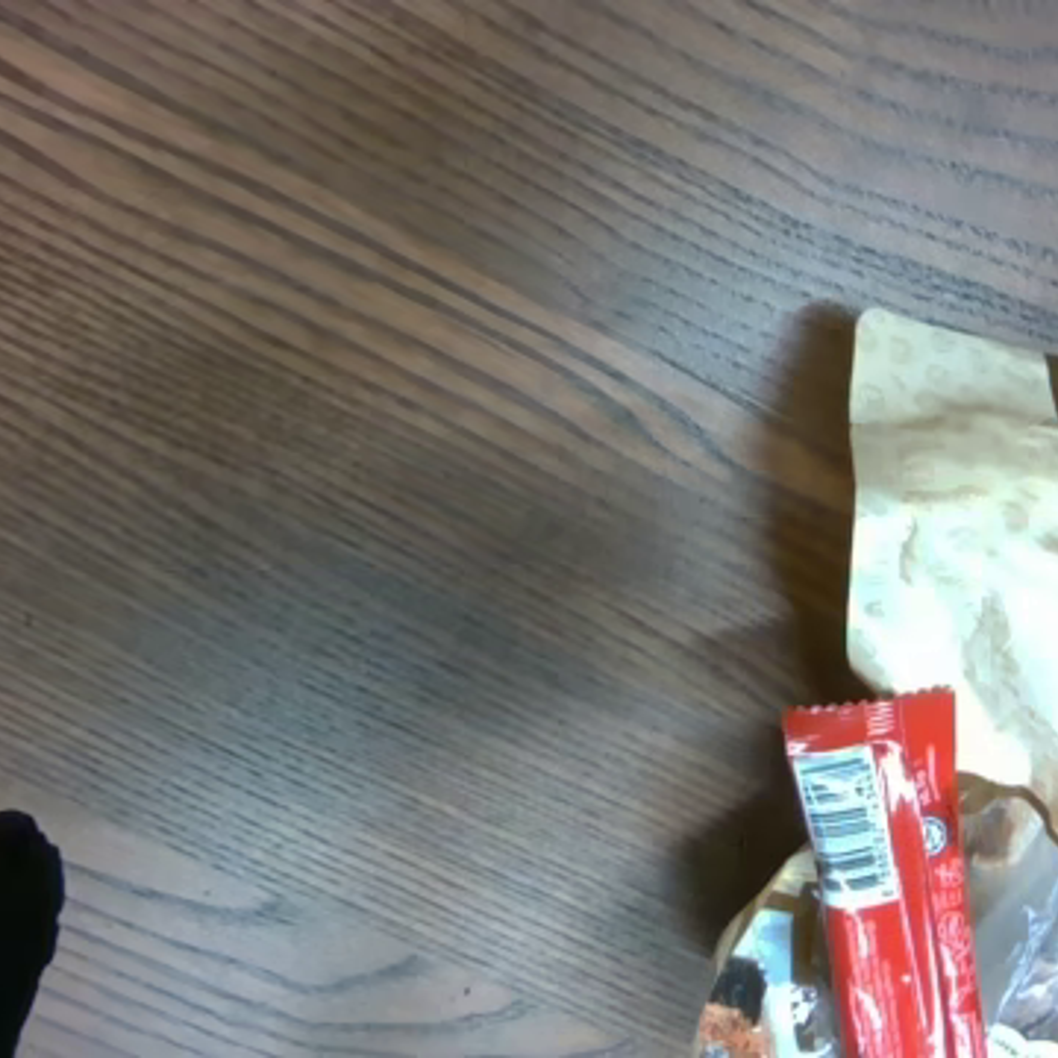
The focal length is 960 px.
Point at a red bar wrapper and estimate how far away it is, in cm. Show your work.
Pixel: (868, 747)
Endpoints: (820, 886), (963, 873)
Span in pixels = √((963 - 820)² + (886 - 873)²) = 144 px
Actual span ≈ 2.9 cm
Distance from the camera = focal length × actual span / span in pixels = 960 × 2.9 / 144 = 19.3 cm
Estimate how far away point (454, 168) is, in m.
0.203
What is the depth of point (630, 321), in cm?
21.2
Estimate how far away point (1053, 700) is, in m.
0.188
